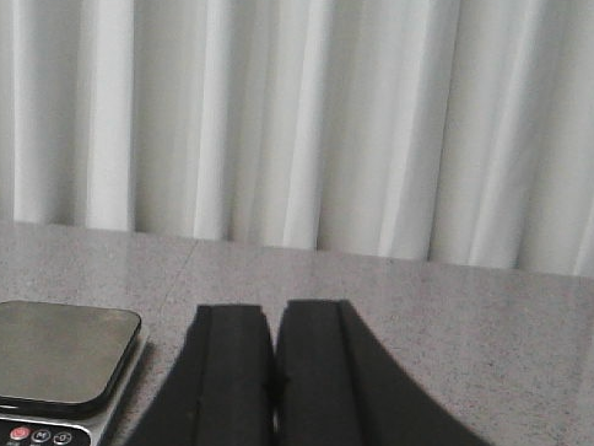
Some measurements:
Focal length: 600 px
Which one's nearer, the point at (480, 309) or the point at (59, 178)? The closer one is the point at (480, 309).
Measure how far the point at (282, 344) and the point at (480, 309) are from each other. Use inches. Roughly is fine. Approximately 27 in.
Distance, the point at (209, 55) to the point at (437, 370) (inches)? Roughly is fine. Approximately 19 in.
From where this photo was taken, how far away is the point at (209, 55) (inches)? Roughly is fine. About 31 in.
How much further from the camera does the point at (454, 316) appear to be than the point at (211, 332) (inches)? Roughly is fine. About 24 in further away.
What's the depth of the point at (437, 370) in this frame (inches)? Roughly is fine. It's 23 in away.
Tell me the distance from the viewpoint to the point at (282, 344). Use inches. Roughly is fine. Maybe 4 in.
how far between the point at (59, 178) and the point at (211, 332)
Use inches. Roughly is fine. Looks like 33 in.
